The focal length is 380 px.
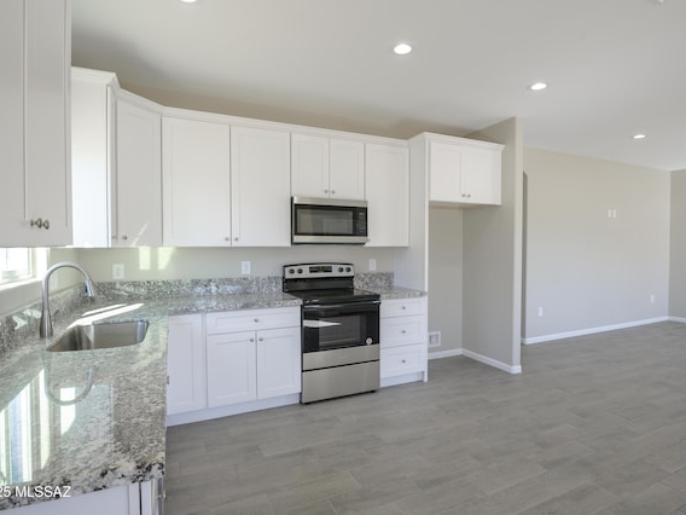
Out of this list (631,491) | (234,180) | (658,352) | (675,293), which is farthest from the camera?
(675,293)

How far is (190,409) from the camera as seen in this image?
2843mm

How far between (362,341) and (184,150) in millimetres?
2154

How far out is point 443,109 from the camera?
142 inches

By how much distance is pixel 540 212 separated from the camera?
5014 mm

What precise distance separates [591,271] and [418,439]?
14.5 feet

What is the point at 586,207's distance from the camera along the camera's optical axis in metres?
5.43

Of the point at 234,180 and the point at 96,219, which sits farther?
the point at 234,180

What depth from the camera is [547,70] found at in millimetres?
2784

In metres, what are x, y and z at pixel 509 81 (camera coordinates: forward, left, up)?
(2.98, -1.33, 1.40)

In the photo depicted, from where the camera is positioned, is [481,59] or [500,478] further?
[481,59]

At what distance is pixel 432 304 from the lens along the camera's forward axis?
4.37 meters

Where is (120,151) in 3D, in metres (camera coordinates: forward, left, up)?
(2.57, 1.49, 0.71)

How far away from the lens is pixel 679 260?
6.40 metres

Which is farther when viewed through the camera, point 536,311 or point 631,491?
point 536,311

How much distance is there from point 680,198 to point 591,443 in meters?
6.06

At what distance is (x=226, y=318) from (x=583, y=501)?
2493 millimetres

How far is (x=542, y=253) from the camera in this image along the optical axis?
5063mm

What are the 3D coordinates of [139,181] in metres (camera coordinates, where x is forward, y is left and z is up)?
(2.74, 1.45, 0.54)

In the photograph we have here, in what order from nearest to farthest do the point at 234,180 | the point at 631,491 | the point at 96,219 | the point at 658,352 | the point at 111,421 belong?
the point at 111,421 → the point at 631,491 → the point at 96,219 → the point at 234,180 → the point at 658,352

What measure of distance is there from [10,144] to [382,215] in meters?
3.06

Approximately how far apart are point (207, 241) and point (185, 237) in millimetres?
164

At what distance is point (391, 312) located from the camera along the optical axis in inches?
139
